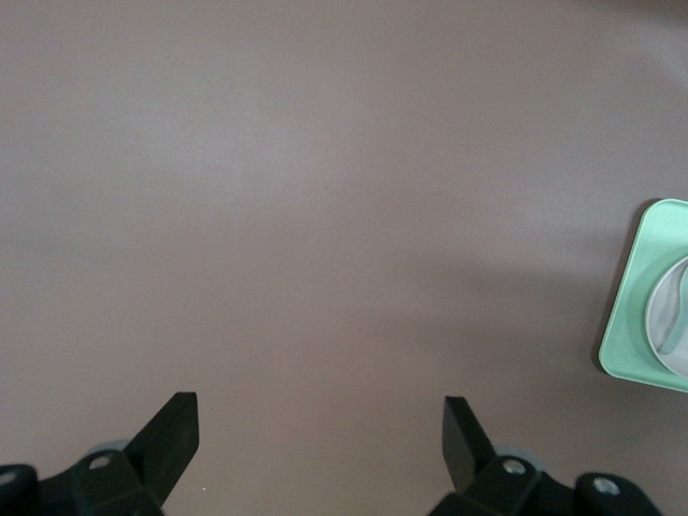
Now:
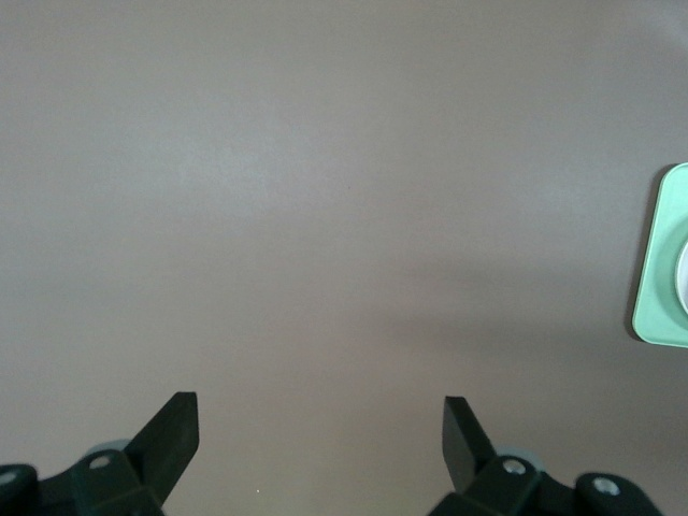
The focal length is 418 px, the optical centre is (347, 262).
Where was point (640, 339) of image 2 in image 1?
[604, 371]
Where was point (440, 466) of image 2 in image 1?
[392, 479]
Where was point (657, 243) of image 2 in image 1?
[632, 276]
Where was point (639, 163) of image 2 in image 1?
[623, 194]
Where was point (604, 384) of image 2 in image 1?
[565, 412]
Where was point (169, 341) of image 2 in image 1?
[125, 328]
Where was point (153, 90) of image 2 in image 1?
[129, 64]
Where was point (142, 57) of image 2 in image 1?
[120, 26]
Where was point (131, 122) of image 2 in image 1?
[103, 94]
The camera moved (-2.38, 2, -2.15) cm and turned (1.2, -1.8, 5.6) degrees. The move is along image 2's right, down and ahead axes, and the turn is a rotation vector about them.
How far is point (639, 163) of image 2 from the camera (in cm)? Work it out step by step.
Same point in image 1: (623, 194)
Lens distortion: small
With the camera's turn undone = (623, 194) rotated by (-1.2, 1.8, -5.6) degrees = (633, 174)
Parallax in y = 174 - 163 = 11 px
Pixels from centre = 174 - 262 = -88 px
Depth = (focal length × move down - pixels from centre × move ahead) / parallax = (418 × 2 - (-88) × (-2.15)) / 11 = (836 - 189.2) / 11 = 646.8 / 11 = 58.8 cm
